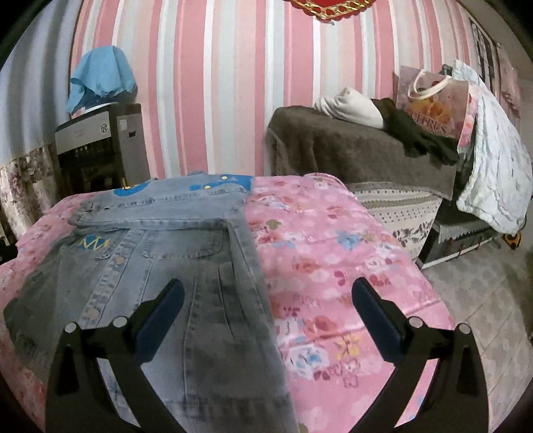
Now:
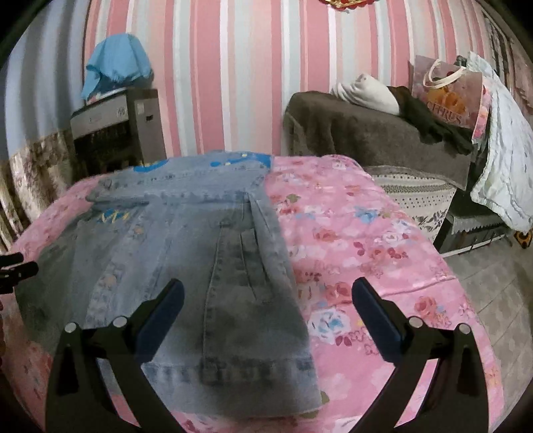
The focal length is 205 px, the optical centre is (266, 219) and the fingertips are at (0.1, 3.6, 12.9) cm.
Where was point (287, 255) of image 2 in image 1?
[265, 289]
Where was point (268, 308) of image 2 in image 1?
[246, 347]
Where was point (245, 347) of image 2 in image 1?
[224, 385]
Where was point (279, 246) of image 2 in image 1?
[256, 281]
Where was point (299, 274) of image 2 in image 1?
[278, 309]
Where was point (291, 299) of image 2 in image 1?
[268, 337]
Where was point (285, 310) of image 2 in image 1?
[262, 349]
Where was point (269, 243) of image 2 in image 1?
[246, 277]
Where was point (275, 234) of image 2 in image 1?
[252, 267]
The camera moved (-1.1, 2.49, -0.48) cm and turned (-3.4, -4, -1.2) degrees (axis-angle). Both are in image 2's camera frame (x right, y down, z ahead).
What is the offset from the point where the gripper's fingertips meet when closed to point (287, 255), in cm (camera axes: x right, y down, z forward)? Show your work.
Match in image 1: (265, 289)
Lens distortion: too large to triangulate
Depth by eye ≈ 21.7 cm
Right of the camera = (x − centre x) × depth / focal length = (287 − 266) × 21.7 / 205 = 2.2 cm
Down from the camera = (y − centre y) × depth / focal length = (255 − 219) × 21.7 / 205 = 3.8 cm
From the fingertips = (right, down, depth) − fingertips = (2.2, 3.8, 21.7) − (0.1, 3.6, 12.9) = (2.1, 0.2, 8.8) cm
If I closed now, would that point be between the fingertips? no
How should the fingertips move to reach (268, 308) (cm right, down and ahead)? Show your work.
Match in image 1: (246, 347)
Lens distortion: too large to triangulate
Depth by eye ≈ 16.0 cm
Right of the camera ≈ 0.2 cm
Down from the camera ≈ 7.5 cm
From the fingertips = (right, down, depth) − fingertips = (0.2, 7.5, 16.0) − (0.1, 3.6, 12.9) = (0.1, 3.9, 3.1) cm
If I closed now, would that point be between the fingertips? no
